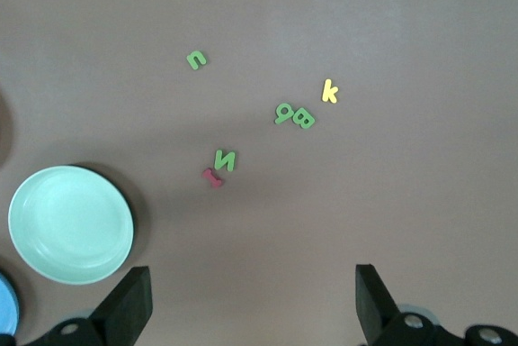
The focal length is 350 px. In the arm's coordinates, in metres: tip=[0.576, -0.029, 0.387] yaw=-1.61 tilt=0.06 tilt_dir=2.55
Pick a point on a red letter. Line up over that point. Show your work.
Red letter: at (211, 179)
Where the gripper would land: (275, 139)
Offset right in the image ≈ -0.102 m
Offset up in the image ≈ -0.061 m
Image right, in the arm's axes = (cos(yaw), sin(yaw)) = (cos(-1.61), sin(-1.61)) = (-0.039, -0.999)
Image up, in the arm's axes = (-sin(yaw), cos(yaw)) = (0.999, -0.039)
Move = offset right · image right + offset up · image up = -0.102 · (-0.039, -0.999) + (-0.061) · (0.999, -0.039) = (-0.057, 0.104) m
Goal = tip + move = (0.576, -0.029) + (-0.057, 0.104) = (0.519, 0.075) m
Length of the move = √((-0.057)² + 0.104²) = 0.119 m
Lined up before moving (within 0.02 m)? 0.119 ≥ 0.02, so no
